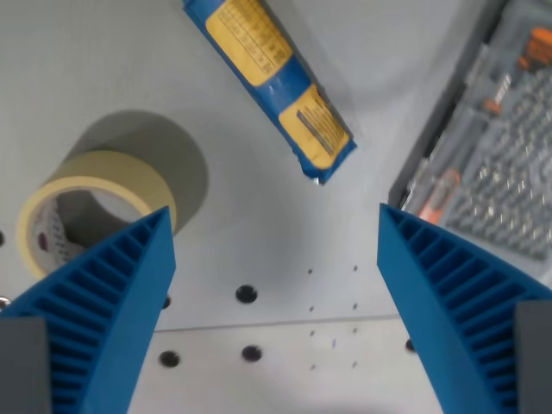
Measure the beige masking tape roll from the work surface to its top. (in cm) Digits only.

5.3

